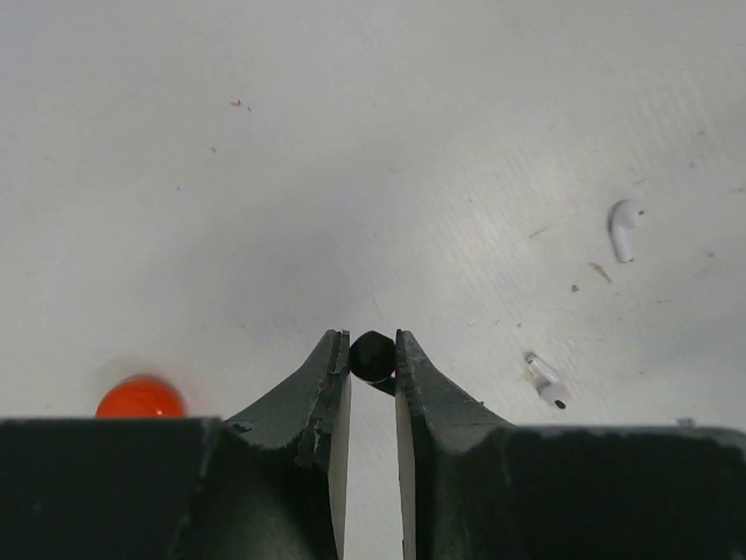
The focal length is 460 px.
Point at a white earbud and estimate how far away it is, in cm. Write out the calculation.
Pixel: (625, 210)
Edge pixels: (617, 260), (630, 199)
Apparent size = sqrt((630 - 617)^2 + (260 - 199)^2) = 62 px
Physical size: about 3.2 cm
Depth = focal length * physical size / apparent size = 460 * 3.2 / 62 = 23.7 cm
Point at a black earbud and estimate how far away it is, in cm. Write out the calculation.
Pixel: (374, 350)
Edge pixels: (373, 331), (373, 386)
Apparent size = 386 - 331 = 55 px
Physical size: about 1.7 cm
Depth = focal length * physical size / apparent size = 460 * 1.7 / 55 = 14.2 cm
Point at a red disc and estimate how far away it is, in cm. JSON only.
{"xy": [143, 396], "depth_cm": 25.1}
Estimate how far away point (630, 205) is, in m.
0.24
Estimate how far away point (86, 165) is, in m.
0.26
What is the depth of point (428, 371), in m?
0.10
